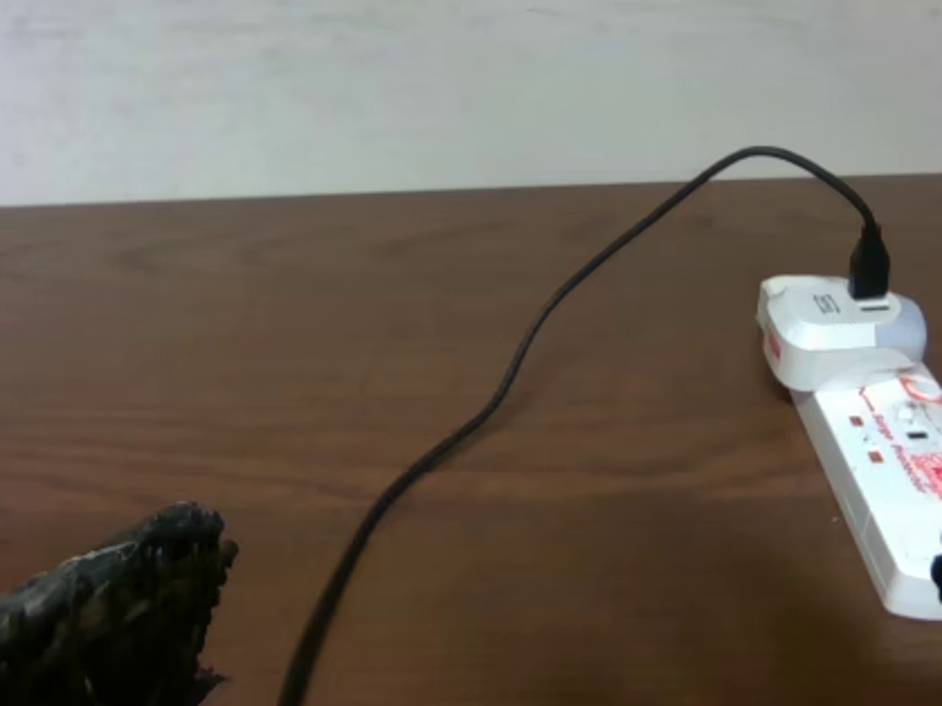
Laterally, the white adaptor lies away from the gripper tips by 5.5 in right.
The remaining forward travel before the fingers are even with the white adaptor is 7.0 in.
